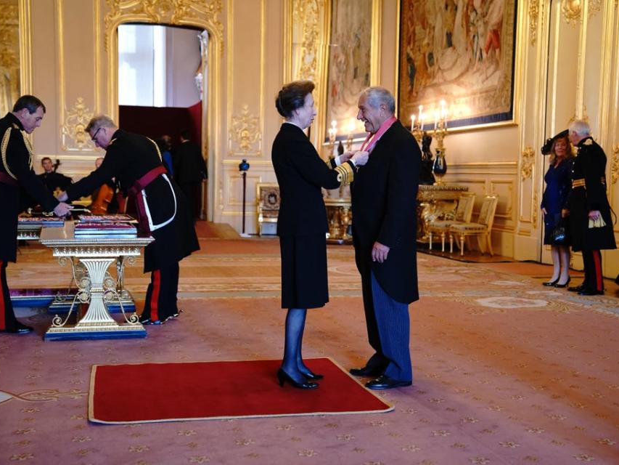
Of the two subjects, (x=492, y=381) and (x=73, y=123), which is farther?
(x=73, y=123)

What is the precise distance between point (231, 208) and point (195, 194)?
154 centimetres

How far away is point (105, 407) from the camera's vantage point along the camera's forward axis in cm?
339

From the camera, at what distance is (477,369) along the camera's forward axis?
4213 millimetres

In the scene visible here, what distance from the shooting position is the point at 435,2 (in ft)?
38.1

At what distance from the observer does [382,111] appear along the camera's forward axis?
12.2 feet

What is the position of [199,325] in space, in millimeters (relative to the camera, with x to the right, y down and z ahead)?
(-766, 647, 5349)

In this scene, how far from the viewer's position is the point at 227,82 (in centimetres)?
1424

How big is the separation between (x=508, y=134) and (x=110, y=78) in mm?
7443

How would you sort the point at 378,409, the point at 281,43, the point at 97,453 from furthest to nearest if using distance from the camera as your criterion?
1. the point at 281,43
2. the point at 378,409
3. the point at 97,453

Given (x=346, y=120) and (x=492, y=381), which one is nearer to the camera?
(x=492, y=381)

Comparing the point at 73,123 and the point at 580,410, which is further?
the point at 73,123

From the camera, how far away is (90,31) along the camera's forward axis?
1366 centimetres

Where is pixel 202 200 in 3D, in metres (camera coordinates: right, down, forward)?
(-2.23, -0.66, 15.90)

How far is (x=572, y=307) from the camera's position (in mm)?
6178

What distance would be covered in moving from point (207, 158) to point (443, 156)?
5.40m

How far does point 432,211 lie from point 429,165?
0.70 m

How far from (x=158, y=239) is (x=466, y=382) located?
232cm

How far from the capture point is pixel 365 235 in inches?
150

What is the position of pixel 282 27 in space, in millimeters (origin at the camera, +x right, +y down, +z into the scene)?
(-505, -3857, 14386)

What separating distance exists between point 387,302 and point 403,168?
67cm

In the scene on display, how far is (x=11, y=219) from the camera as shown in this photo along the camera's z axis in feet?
16.0

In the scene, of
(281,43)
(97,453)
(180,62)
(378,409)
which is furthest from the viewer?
(180,62)
